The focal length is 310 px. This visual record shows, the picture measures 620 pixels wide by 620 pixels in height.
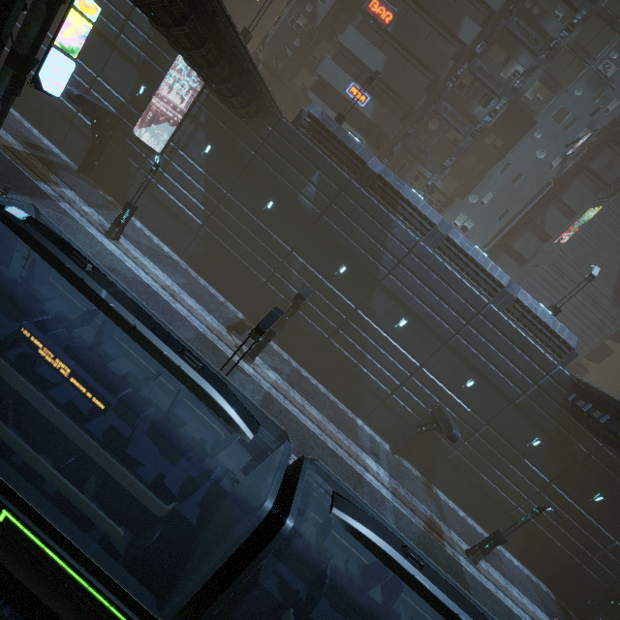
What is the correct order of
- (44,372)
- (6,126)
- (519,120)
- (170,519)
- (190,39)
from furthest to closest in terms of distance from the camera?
(519,120)
(6,126)
(190,39)
(170,519)
(44,372)

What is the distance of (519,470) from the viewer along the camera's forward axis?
21547mm

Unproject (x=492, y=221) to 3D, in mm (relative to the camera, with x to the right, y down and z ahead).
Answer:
(17930, -8703, 30438)

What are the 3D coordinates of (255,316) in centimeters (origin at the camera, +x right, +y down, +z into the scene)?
(-402, 46, 2275)

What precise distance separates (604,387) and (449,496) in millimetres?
42944

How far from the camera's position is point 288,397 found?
18.0 meters

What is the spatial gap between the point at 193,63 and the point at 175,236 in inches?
436

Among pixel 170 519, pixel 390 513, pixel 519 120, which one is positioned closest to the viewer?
pixel 170 519

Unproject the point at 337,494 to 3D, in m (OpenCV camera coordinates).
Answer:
(0.54, 3.58, 6.01)

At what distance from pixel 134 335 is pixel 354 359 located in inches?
704

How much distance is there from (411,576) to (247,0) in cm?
5381

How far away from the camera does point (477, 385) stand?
2114cm

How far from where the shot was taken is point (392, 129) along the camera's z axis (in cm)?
2770

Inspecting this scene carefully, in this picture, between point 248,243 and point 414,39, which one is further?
point 414,39

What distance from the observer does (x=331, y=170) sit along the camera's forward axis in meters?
20.0

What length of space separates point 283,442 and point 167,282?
11908 mm

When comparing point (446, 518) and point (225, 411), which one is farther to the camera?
point (446, 518)

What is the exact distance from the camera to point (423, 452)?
22.6 metres

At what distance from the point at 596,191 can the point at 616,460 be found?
82.0 feet

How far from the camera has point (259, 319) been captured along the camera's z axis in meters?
22.8

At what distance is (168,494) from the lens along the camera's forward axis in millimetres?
5594

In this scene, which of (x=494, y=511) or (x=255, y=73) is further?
(x=494, y=511)

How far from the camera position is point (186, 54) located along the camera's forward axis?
1355 centimetres
